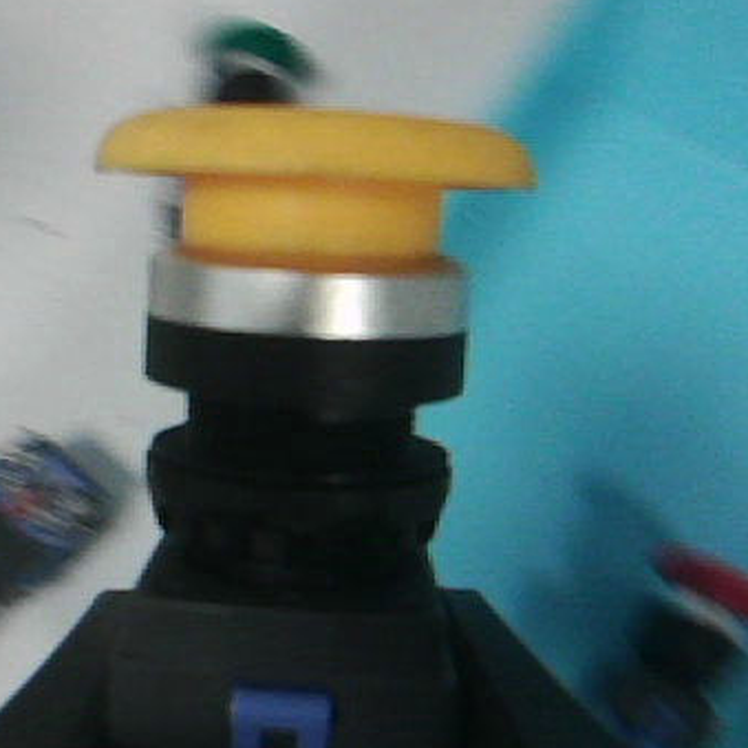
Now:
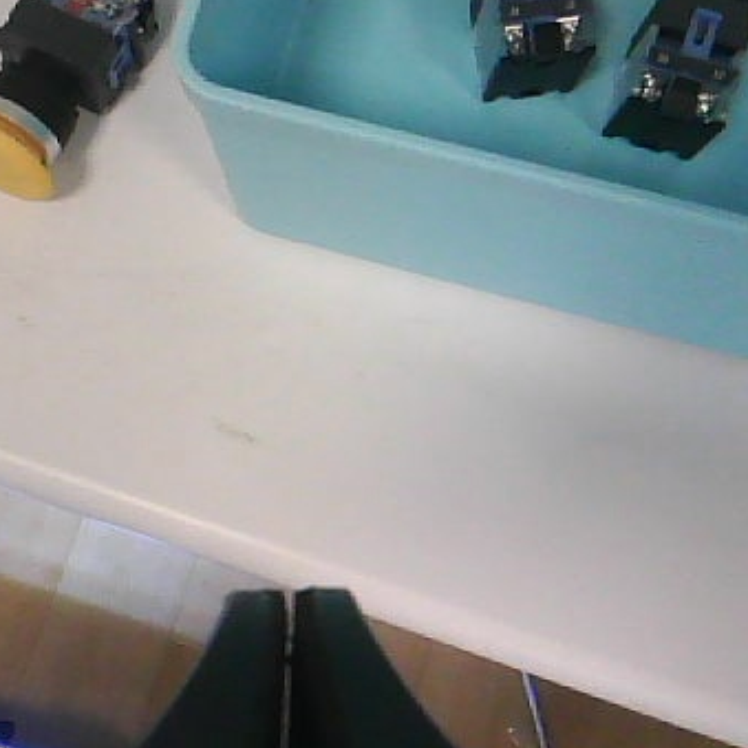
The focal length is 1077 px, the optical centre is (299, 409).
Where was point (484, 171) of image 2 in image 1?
out of view
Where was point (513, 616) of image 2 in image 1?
out of view
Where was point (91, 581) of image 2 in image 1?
out of view
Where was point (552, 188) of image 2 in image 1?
out of view
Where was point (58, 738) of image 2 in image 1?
out of view
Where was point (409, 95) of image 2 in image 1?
hidden
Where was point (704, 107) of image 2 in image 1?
out of view
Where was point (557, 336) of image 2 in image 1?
out of view
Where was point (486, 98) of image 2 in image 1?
hidden
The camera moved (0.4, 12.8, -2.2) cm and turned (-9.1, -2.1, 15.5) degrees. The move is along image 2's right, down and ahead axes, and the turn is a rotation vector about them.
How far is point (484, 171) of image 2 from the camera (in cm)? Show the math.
Match in image 1: out of view, so can't triangulate
Estimated depth ≈ 25.2 cm
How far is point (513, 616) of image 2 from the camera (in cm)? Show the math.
Match in image 1: out of view, so can't triangulate
Estimated depth ≈ 32.3 cm
